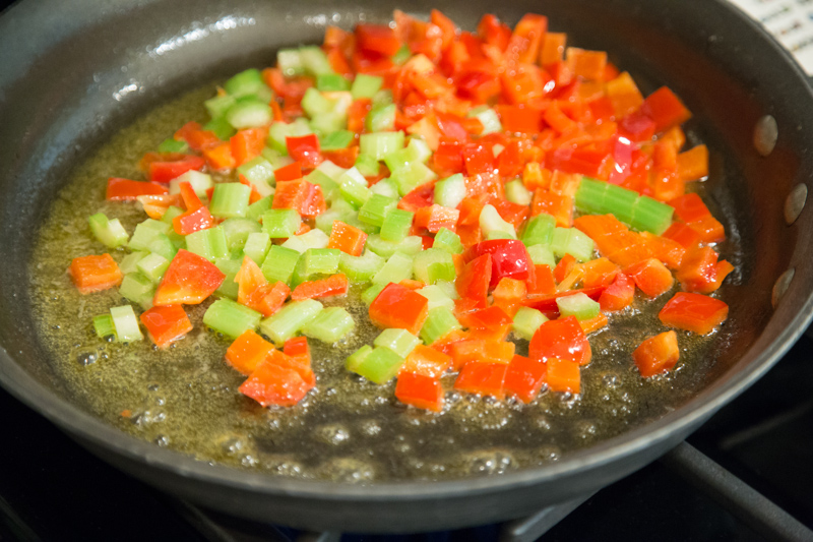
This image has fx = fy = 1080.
**Question:** What does the diced red bell pepper at (188, 281) measure across?
**Answer:** 1.5 centimeters.

**Question:** What's the camera depth reading for the diced red bell pepper at (188, 281)?
**Answer:** 29.8 centimeters.

**Question:** How long is the red pepper cube at (693, 312) at its longest point?
**Answer:** 1.9 centimeters.

**Question:** Need depth of the red pepper cube at (693, 312) from the camera.
**Answer:** 29.4 centimeters.

